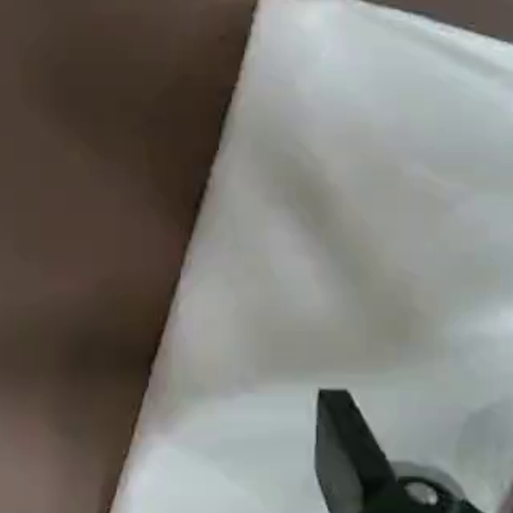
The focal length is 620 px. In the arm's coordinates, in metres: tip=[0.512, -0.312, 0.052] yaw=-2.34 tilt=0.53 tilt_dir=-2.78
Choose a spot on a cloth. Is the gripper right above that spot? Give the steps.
Cloth: at (435, 235)
Going straight down, the gripper lands at: (75, 312)
Offset right in the image ≈ 0.113 m
Offset up in the image ≈ 0.018 m
Image right, in the arm's axes = (cos(yaw), sin(yaw)) = (cos(-2.34), sin(-2.34)) = (-0.696, -0.718)
Image up, in the arm's axes = (-sin(yaw), cos(yaw)) = (0.718, -0.696)
Move = offset right × image right + offset up × image up = 0.113 × (-0.696, -0.718) + 0.018 × (0.718, -0.696) = (-0.066, -0.094) m
Target = tip + move = (0.512, -0.312) + (-0.066, -0.094) = (0.446, -0.406) m
Length of the move = √((-0.066)² + (-0.094)²) = 0.115 m
Lined up (within 0.02 m)? 0.115 ≥ 0.02, so no
